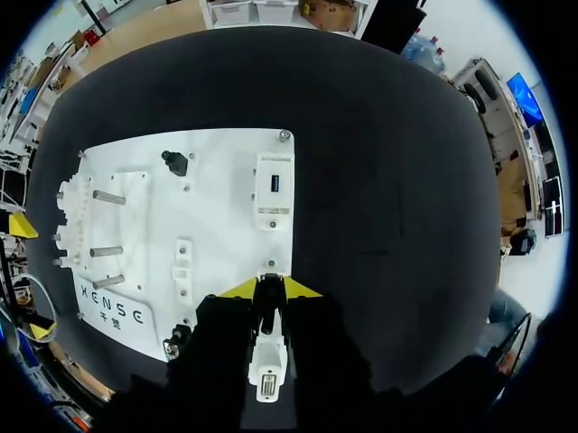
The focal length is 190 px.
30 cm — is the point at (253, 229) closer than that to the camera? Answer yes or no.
Yes
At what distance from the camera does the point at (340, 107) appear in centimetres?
17.5 cm
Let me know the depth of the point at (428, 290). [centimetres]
16.0 cm
